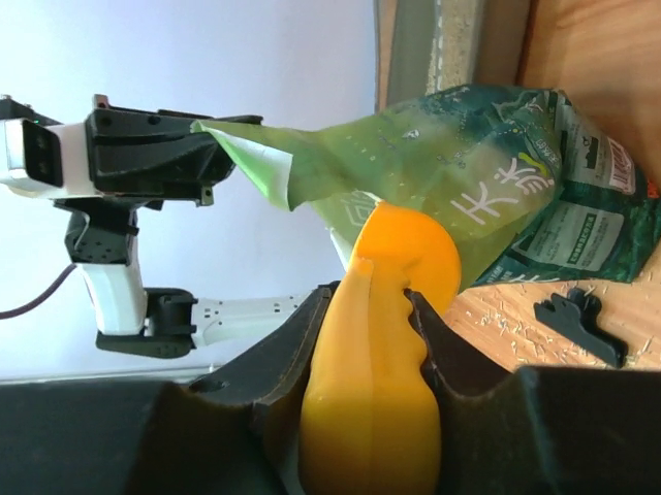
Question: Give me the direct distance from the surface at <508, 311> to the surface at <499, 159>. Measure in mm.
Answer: 252 millimeters

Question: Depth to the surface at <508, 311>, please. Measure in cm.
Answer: 46.2 centimeters

